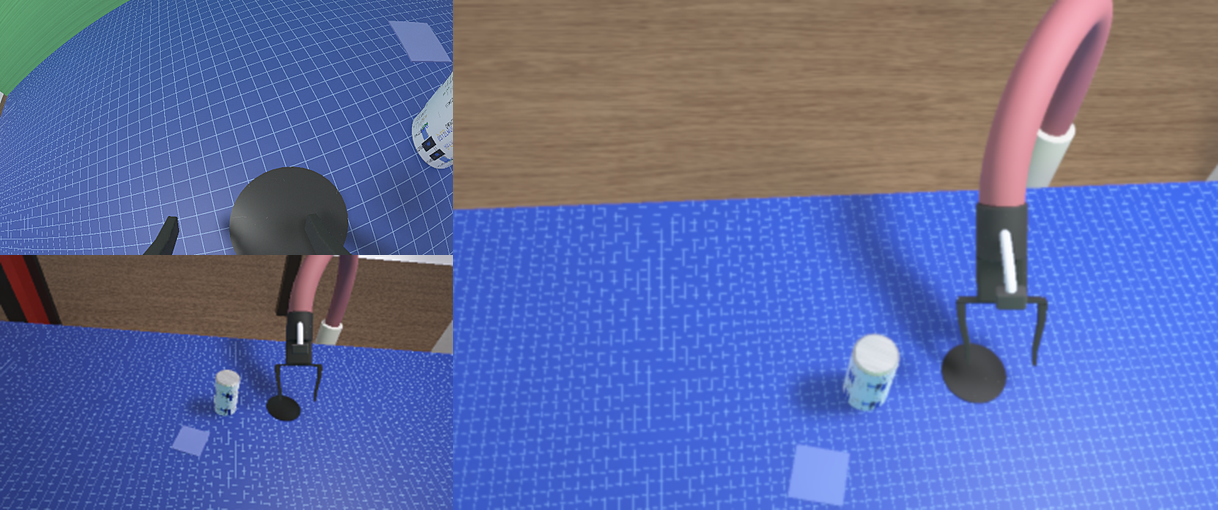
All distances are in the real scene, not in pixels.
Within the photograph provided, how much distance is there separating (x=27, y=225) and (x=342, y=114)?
50.0cm

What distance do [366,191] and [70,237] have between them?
13.67 inches

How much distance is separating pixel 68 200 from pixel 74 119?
0.450ft

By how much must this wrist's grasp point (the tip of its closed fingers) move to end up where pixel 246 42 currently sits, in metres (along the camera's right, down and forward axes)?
(0.014, -0.177, 0.133)

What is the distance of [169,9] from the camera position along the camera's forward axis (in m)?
0.37

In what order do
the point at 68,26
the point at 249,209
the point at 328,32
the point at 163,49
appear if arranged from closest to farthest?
the point at 249,209 < the point at 328,32 < the point at 163,49 < the point at 68,26

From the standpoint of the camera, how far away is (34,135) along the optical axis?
0.34m

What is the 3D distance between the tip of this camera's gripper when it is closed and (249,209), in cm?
4.3

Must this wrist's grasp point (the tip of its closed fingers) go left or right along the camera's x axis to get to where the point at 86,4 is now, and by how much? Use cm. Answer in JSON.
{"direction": "left", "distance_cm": 36.3}

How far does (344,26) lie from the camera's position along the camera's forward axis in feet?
0.81

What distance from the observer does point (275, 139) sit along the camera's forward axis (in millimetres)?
209

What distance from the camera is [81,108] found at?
318mm

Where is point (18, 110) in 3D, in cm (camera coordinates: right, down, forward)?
(-59.0, -4.9, 43.0)

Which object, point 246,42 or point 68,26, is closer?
point 246,42

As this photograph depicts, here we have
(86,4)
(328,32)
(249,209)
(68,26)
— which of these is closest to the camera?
(249,209)

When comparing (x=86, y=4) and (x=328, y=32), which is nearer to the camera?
(x=328, y=32)

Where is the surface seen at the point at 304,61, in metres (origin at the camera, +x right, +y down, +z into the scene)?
(0.090, -0.075, 0.238)

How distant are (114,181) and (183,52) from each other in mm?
195

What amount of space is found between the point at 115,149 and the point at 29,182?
0.24 meters

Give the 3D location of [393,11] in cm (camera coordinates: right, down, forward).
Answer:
(25.3, -17.5, 23.7)

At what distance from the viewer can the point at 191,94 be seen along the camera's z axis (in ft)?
0.85

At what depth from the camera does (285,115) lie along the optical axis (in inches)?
8.52

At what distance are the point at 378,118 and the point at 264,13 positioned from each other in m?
0.21

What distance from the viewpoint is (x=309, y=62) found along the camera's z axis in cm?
23.5

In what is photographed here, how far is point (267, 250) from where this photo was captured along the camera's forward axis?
16.3 centimetres
